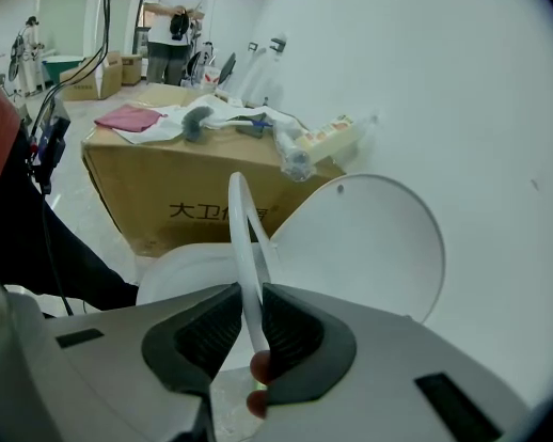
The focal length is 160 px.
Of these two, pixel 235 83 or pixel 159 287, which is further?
pixel 235 83

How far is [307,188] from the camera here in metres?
0.53

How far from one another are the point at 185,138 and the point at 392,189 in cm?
45.7

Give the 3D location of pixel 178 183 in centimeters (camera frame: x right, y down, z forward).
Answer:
(-25.6, -9.8, 36.9)

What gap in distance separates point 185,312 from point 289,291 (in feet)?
0.20

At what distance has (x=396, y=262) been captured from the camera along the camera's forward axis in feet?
0.76

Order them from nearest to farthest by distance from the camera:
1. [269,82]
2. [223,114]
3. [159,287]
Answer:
[159,287] < [223,114] < [269,82]

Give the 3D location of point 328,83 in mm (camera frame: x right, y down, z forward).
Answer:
(272, -651, 618)

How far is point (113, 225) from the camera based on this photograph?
614 millimetres

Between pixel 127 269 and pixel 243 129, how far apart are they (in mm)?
819

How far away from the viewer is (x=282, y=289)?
0.10m

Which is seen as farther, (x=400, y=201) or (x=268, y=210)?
(x=268, y=210)

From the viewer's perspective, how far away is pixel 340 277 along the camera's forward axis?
1.047 ft

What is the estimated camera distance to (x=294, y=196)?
0.56m

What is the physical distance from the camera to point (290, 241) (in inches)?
18.37

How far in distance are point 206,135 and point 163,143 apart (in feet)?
0.43

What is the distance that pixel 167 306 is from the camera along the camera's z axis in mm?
67

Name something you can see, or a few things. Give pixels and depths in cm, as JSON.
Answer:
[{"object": "bowl", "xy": [177, 270], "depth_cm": 41.8}, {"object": "upright lid", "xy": [370, 248], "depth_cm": 27.2}]
